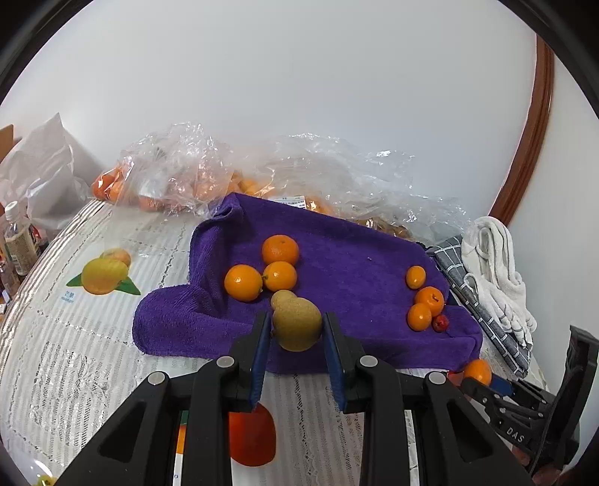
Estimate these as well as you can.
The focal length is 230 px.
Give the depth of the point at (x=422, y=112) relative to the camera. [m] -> 0.349 metres
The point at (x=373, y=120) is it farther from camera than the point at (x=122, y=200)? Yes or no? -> yes
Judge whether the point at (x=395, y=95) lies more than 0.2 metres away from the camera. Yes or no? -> yes
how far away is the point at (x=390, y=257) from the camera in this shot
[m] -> 0.356 metres
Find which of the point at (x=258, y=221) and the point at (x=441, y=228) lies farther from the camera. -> the point at (x=441, y=228)
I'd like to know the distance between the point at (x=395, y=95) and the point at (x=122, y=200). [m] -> 0.498 metres
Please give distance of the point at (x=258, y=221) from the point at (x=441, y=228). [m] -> 0.347 metres
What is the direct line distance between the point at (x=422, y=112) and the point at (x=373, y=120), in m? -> 0.121 metres
